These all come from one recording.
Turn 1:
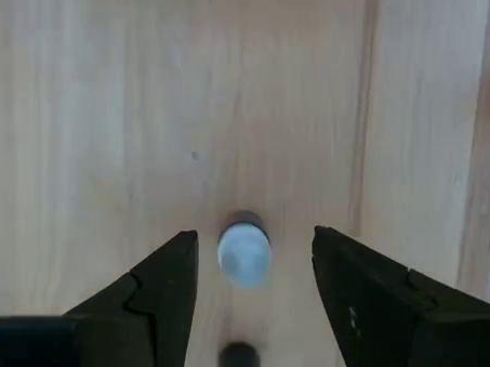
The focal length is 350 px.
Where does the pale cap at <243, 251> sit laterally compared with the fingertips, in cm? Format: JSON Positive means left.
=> {"left_cm": 0.2}
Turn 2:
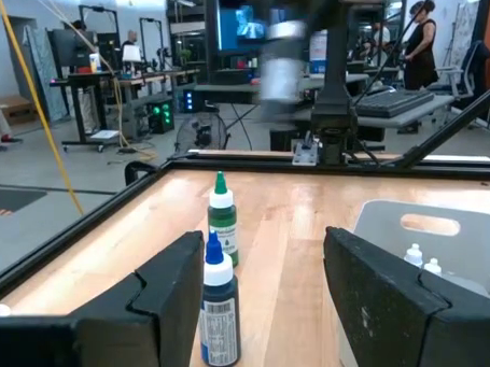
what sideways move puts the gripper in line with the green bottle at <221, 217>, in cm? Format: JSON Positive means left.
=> {"left_cm": 2.0}
